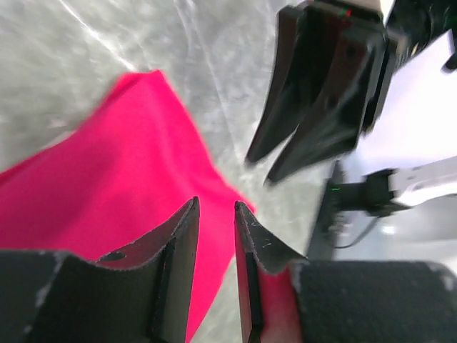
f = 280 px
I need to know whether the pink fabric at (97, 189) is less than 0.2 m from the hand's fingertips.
yep
